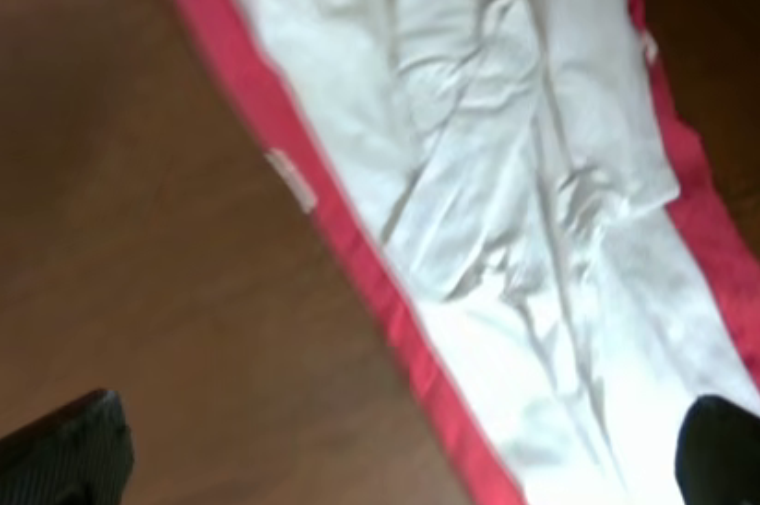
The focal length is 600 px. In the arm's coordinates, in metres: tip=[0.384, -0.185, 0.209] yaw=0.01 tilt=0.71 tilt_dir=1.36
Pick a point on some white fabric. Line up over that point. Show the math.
White fabric: pixel (439, 23)
Going straight down, the gripper lands at: (324, 380)
Error right in the picture: about 0.052 m
Error up in the picture: about 0.188 m
Picture right, in the arm's axes = (cos(yaw), sin(yaw)) = (cos(0.01), sin(0.01)) = (1.000, 0.010)
Picture up, in the arm's axes = (-sin(yaw), cos(yaw)) = (-0.010, 1.000)
Move = error right * picture right + error up * picture up = 0.052 * (1.000, 0.010) + 0.188 * (-0.010, 1.000) = (0.050, 0.189) m
Target = tip + move = (0.384, -0.185) + (0.050, 0.189) = (0.434, 0.004) m
Length of the move = sqrt(0.050^2 + 0.189^2) = 0.196 m
Already lined up (within 0.02 m)? 0.196 >= 0.02, so no
